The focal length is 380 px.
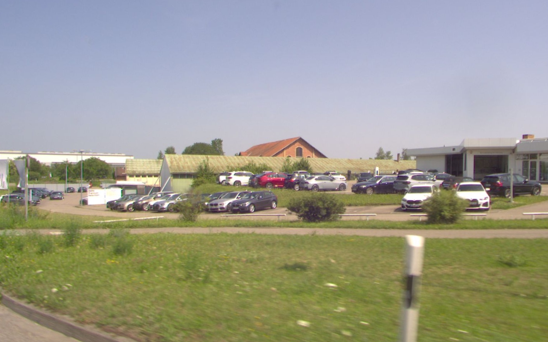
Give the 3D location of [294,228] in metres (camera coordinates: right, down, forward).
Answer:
(0.80, 2.12, 14.52)

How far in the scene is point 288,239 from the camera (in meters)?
11.1

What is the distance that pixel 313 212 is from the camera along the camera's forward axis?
16.2m

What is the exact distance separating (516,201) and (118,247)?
23306 millimetres

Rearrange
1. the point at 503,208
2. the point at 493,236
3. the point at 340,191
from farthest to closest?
the point at 340,191 → the point at 503,208 → the point at 493,236

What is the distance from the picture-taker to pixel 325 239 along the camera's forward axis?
35.8ft

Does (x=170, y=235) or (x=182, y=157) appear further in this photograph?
(x=182, y=157)

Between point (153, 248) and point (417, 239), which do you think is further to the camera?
point (417, 239)

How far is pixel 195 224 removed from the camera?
50.1ft

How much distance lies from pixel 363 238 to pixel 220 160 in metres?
58.8

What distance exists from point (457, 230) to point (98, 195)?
52715mm

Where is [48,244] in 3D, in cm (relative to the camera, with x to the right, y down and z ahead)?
(-430, 136, 774)

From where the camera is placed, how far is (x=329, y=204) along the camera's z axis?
16.0 meters

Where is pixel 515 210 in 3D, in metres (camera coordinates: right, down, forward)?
(13.02, 2.05, 19.27)

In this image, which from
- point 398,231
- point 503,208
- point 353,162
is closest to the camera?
point 398,231

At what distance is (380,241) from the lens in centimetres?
1056

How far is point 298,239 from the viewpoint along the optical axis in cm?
1110

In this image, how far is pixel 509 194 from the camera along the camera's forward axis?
24.0m

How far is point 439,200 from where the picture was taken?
14.1 meters

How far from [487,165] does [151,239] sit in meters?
69.6

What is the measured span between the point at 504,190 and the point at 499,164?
3482 cm

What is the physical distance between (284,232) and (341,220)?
4.56 meters
